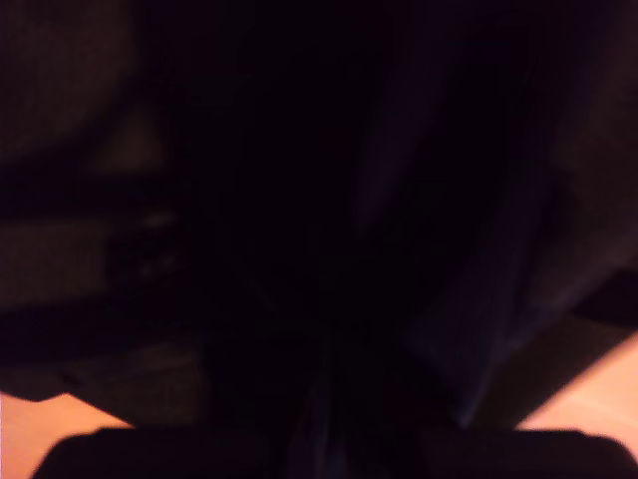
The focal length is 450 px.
[INFO] Euclidean the surface at [616, 367]–the surface at [36, 428]: 220 millimeters
[INFO] further back: the surface at [616, 367] or the surface at [36, 428]: The surface at [36, 428]
